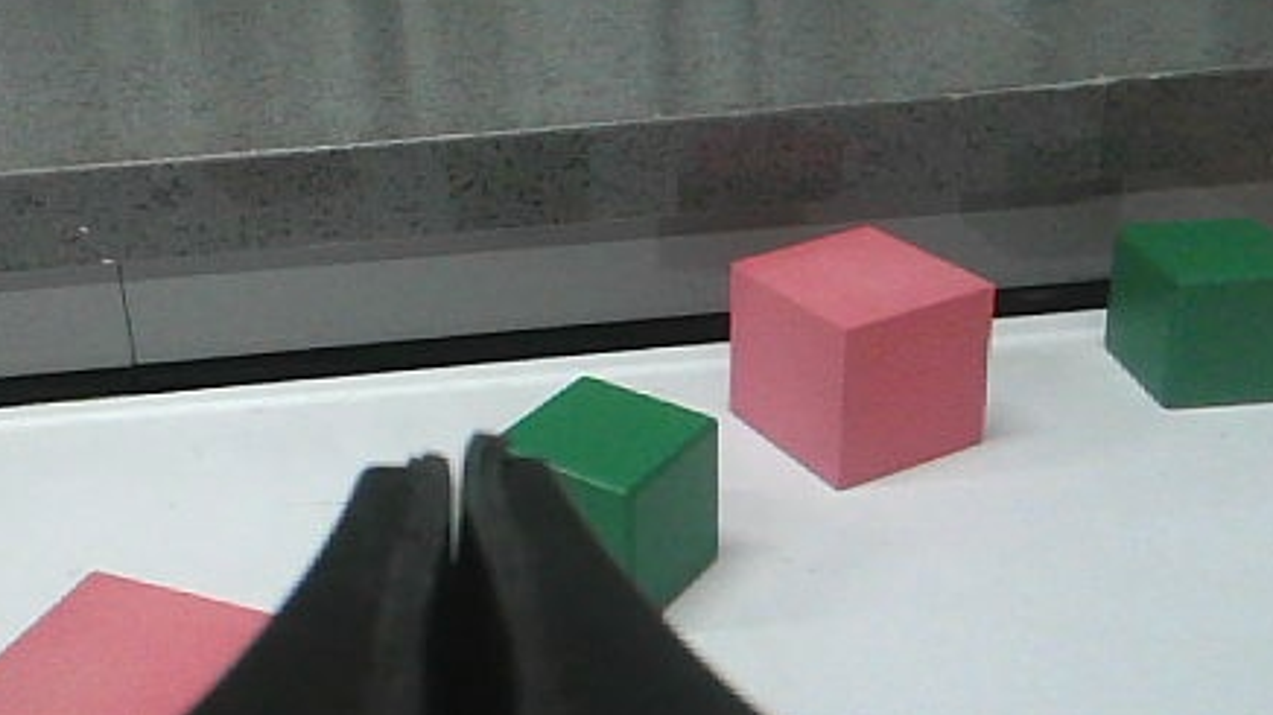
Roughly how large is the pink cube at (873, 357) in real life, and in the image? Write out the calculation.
Real span ≈ 8.2 cm
Opposite edges: (731, 357), (985, 357)
Span in pixels = 985 − 731 = 254 px
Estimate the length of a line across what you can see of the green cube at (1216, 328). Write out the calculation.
Real span ≈ 6.6 cm
Opposite edges: (1216, 220), (1216, 404)
Span in pixels = 404 − 220 = 184 px
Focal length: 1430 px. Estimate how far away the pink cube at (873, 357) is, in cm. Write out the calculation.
Depth = focal length × real span / span in pixels = 1430 × 8.2 / 254 = 46.2 cm
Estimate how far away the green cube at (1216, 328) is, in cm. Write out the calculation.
Depth = focal length × real span / span in pixels = 1430 × 6.6 / 184 = 51.3 cm
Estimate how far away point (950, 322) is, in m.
0.457
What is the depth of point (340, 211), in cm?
53.8
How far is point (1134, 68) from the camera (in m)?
0.535
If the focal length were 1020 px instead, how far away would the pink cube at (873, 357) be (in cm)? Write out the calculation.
Depth = focal length × real span / span in pixels = 1020 × 8.2 / 254 = 32.9 cm
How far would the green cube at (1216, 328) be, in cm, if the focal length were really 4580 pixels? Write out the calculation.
Depth = focal length × real span / span in pixels = 4580 × 6.6 / 184 = 164.3 cm
